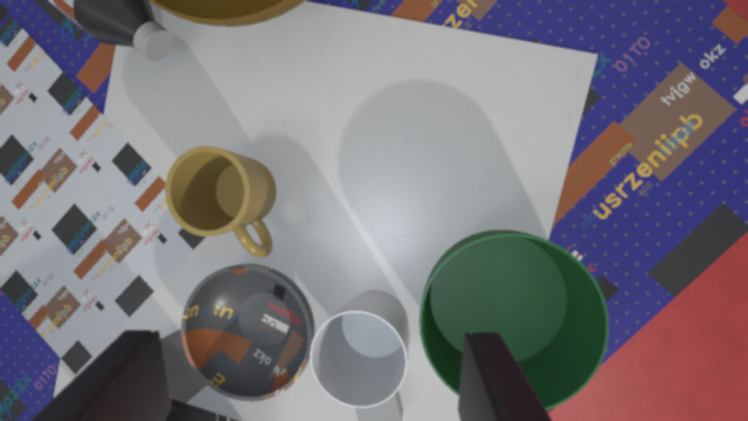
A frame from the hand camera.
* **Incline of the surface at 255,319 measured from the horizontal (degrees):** 0
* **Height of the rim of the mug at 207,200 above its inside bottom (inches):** 2.5
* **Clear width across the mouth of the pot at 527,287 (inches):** 4.8
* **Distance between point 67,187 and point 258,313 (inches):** 9.1
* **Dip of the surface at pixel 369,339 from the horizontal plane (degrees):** 0
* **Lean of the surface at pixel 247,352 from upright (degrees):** 59
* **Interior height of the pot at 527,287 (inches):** 2.9
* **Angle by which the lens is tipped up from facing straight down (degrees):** 9
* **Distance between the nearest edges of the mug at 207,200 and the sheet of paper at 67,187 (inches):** 0.8
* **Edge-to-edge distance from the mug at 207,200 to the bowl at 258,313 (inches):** 0.3
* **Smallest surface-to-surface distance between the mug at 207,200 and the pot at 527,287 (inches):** 5.2
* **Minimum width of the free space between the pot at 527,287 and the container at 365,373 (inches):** 0.4
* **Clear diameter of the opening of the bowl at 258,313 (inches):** 4.3
